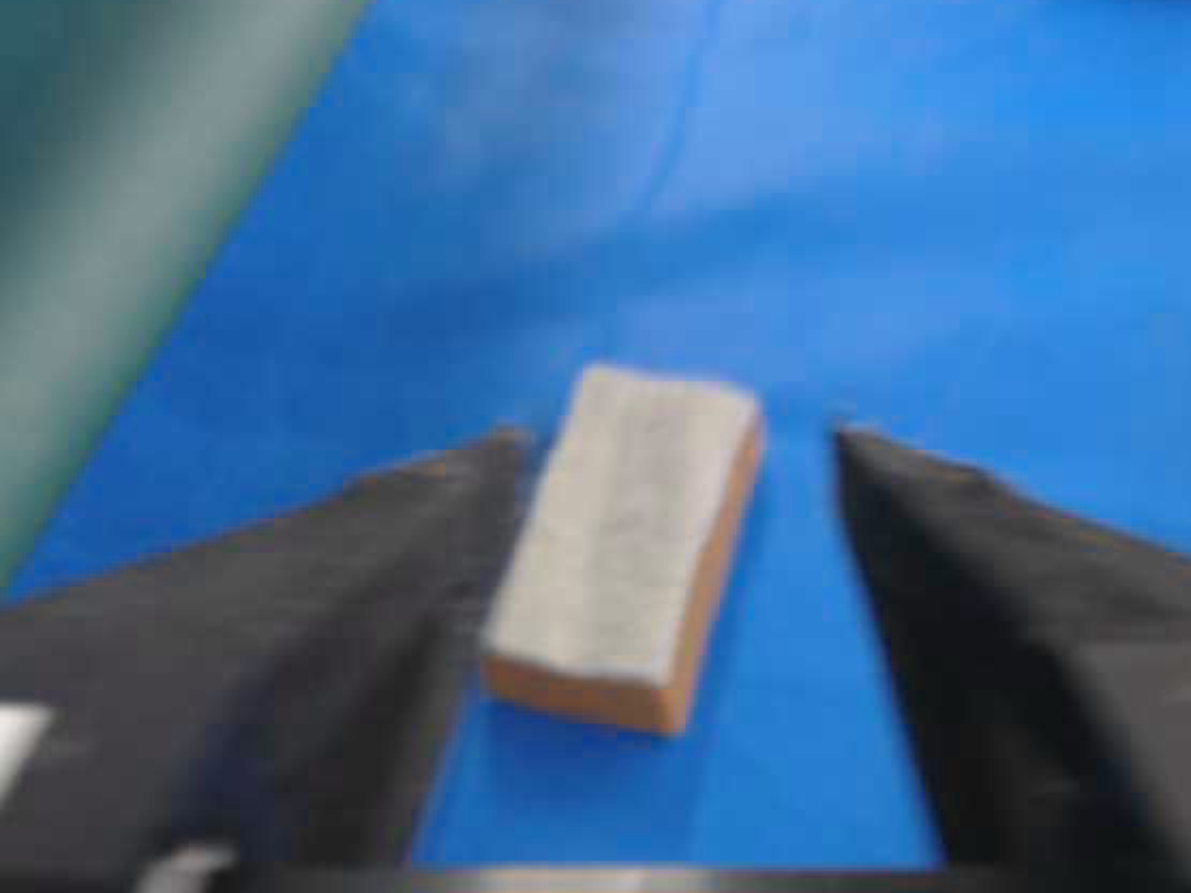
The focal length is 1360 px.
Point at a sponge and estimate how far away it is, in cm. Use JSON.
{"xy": [596, 634], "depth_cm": 34.3}
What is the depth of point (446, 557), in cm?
13.0
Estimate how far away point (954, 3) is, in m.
0.587
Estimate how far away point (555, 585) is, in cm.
35.4
